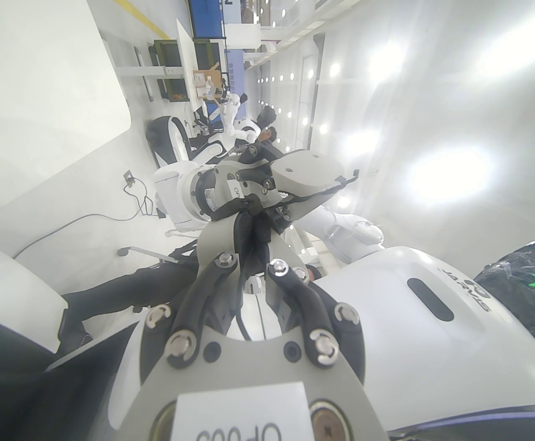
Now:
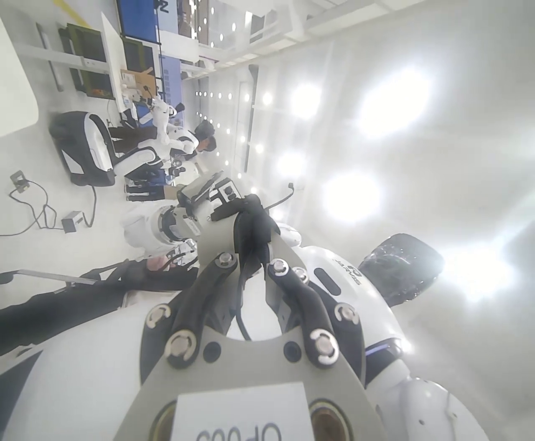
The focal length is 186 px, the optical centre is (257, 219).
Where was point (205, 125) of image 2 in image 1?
[267, 112]
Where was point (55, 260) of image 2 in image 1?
[153, 240]
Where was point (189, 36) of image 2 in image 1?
[251, 22]
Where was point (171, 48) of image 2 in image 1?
[235, 40]
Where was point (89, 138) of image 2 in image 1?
[172, 138]
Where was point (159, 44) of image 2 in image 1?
[224, 38]
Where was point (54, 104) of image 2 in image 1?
[148, 113]
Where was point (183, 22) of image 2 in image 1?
[246, 9]
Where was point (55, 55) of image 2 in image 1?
[146, 70]
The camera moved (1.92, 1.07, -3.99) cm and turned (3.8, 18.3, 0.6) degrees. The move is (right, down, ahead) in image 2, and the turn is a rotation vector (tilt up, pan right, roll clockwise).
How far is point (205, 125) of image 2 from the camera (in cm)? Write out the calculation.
Match in image 1: (267, 112)
Lens distortion: small
With the camera's turn undone = (267, 112) rotated by (-3.8, -18.3, -0.6) degrees = (206, 125)
Parallax in x = 206 − 205 = 1 px, too small to triangulate
Depth by eye ≈ 221.9 cm
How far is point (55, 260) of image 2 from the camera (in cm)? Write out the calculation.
Match in image 1: (153, 240)
Lens distortion: small
With the camera's turn undone = (153, 240) rotated by (-3.8, -18.3, -0.6) degrees = (52, 263)
Parallax in x = 52 − 55 = -3 px, too small to triangulate
Depth by eye ≈ 150.3 cm
